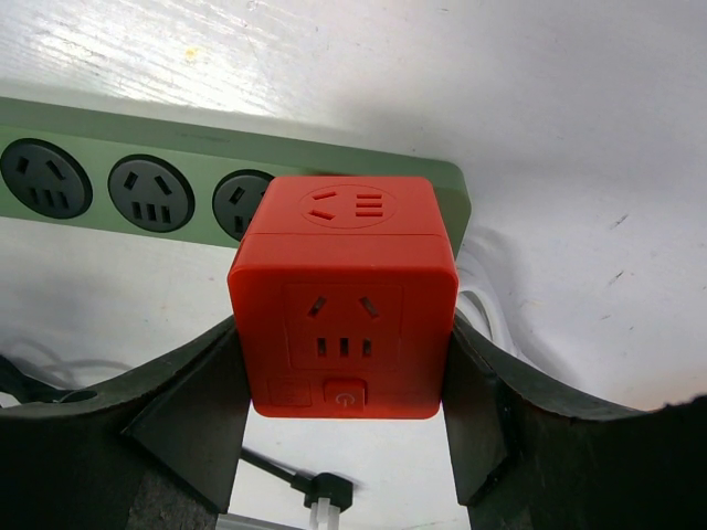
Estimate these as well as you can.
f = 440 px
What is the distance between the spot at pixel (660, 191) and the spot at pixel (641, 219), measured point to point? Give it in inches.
0.6 inches

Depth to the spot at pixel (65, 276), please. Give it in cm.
25.1 centimetres

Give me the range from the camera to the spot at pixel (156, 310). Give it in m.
0.264 metres

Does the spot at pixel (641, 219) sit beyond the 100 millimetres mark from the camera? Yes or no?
yes

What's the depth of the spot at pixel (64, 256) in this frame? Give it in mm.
242 millimetres

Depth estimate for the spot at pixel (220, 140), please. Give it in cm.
18.5 centimetres

